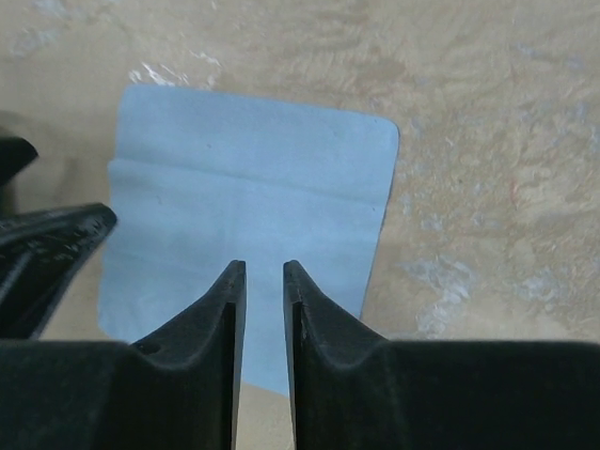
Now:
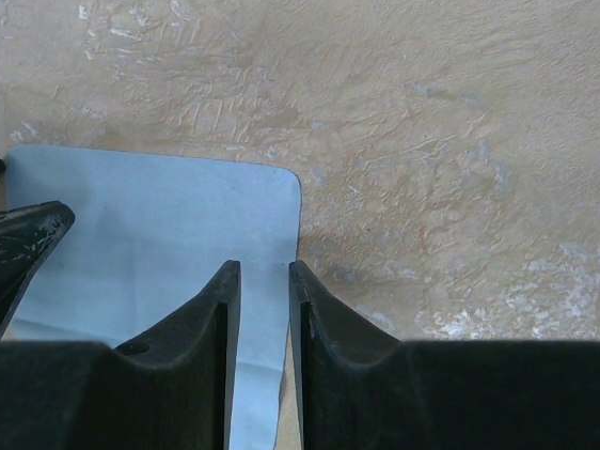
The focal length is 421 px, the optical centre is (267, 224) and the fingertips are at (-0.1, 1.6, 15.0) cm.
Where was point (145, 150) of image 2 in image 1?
[255, 94]
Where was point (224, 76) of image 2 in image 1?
[339, 31]
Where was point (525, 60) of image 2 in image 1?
out of view
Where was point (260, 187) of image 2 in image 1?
[360, 135]
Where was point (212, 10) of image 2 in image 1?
out of view
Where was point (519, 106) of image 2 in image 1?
out of view
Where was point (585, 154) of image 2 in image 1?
out of view
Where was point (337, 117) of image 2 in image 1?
[442, 73]
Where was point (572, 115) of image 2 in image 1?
out of view
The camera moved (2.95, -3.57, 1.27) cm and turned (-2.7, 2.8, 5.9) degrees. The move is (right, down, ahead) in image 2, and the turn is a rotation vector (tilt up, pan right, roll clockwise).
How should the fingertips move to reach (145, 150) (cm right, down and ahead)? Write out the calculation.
Same point in image 1: (255, 94)
Lens distortion: small
With the camera's turn undone = (255, 94) rotated by (2.7, -2.8, -5.9) degrees = (219, 75)
Parallax in y = 75 - 150 = -75 px
Pixels from centre = 75 - 224 = -149 px
Depth = (focal length · move down - pixels from centre · move ahead) / parallax = (421 · (-3.57) - (-149) · 1.27) / (-75) = (-1502.97 - (-189.23)) / (-75) = -1313.74 / (-75) = 17.5 cm
Right of the camera = (x - centre x) · depth / focal length = (145 - 267) · 17.5 / 421 = -5.1 cm
Down from the camera = (y - centre y) · depth / focal length = (150 - 224) · 17.5 / 421 = -3.1 cm
Offset = (right, down, depth) - fingertips = (-5.1, -3.1, 17.5) - (-0.1, 1.6, 15.0) = (-5.0, -4.7, 2.5) cm
If I closed now, would that point be between the fingertips? no
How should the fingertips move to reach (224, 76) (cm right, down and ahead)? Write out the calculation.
Same point in image 1: (339, 31)
Lens distortion: small
With the camera's turn undone = (339, 31) rotated by (2.7, -2.8, -5.9) degrees = (298, 2)
Parallax in x = 298 - 224 = 74 px
Pixels from centre = 298 - 267 = 31 px
Depth = (focal length · move right - pixels from centre · move ahead) / parallax = (421 · 2.95 - 31 · 1.27) / 74 = (1241.95 - 39.37) / 74 = 1202.58 / 74 = 16.3 cm
Right of the camera = (x - centre x) · depth / focal length = (224 - 267) · 16.3 / 421 = -1.7 cm
Down from the camera = (y - centre y) · depth / focal length = (76 - 224) · 16.3 / 421 = -5.7 cm
Offset = (right, down, depth) - fingertips = (-1.7, -5.7, 16.3) - (-0.1, 1.6, 15.0) = (-1.6, -7.3, 1.3) cm
If I closed now, would that point be between the fingertips? no
